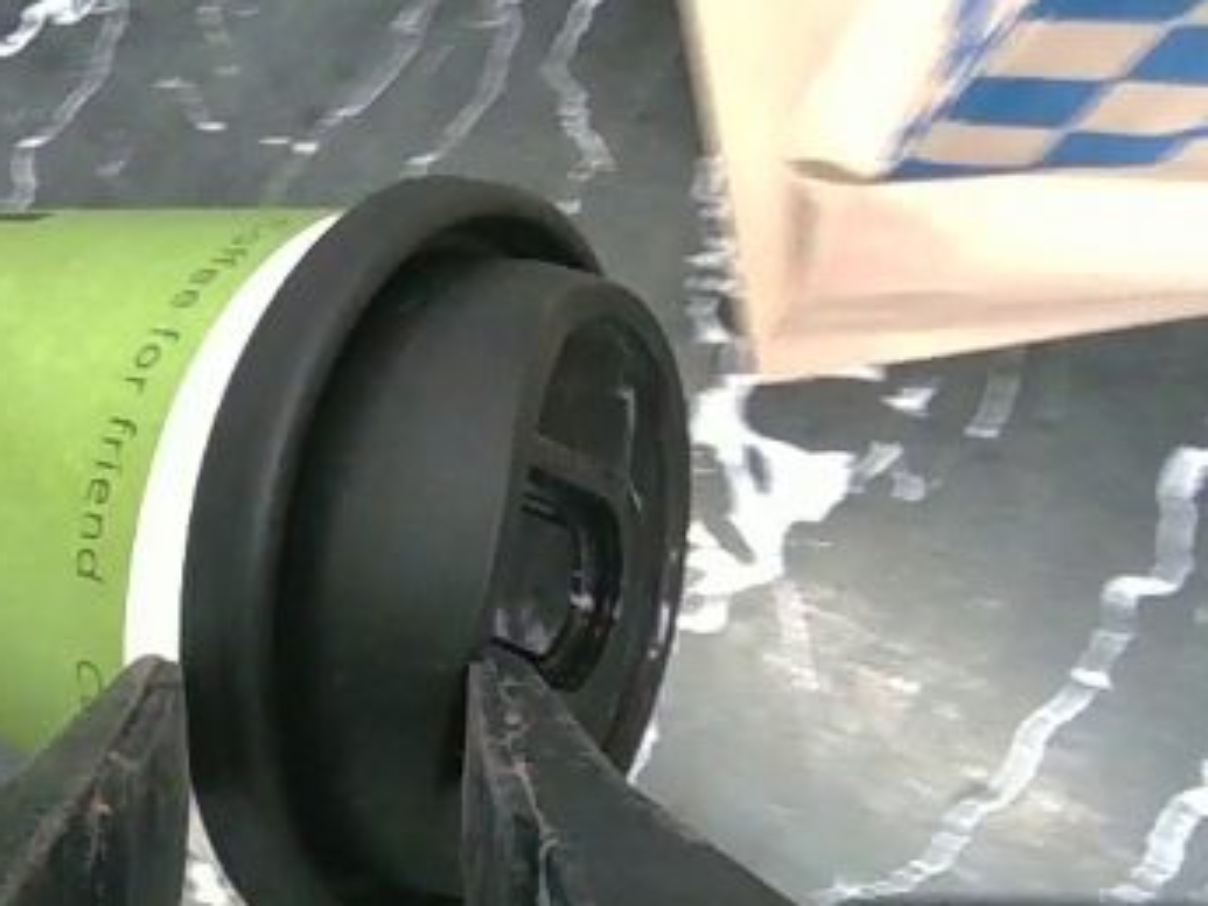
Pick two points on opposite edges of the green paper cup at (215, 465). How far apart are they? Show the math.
Real size: about 7.2 cm
Edges: (40, 740), (393, 189)
Size in the image = sqrt((393 - 40)^2 + (740 - 189)^2) = 654 px
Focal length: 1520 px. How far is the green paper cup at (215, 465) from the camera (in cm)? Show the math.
Distance = focal length * real size / size in the image = 1520 * 7.2 / 654 = 16.7 cm
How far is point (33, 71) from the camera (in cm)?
27.5
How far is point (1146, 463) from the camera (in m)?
0.255
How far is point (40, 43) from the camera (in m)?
0.276
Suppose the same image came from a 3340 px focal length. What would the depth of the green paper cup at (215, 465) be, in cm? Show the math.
Distance = focal length * real size / size in the image = 3340 * 7.2 / 654 = 36.8 cm
